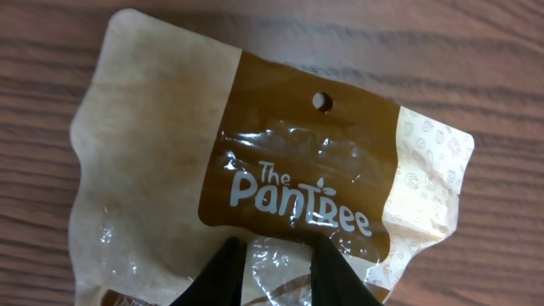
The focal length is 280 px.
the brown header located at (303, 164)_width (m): 0.067
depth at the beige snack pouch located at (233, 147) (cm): 9.1
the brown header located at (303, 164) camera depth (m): 0.096
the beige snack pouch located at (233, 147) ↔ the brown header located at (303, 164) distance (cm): 2.5
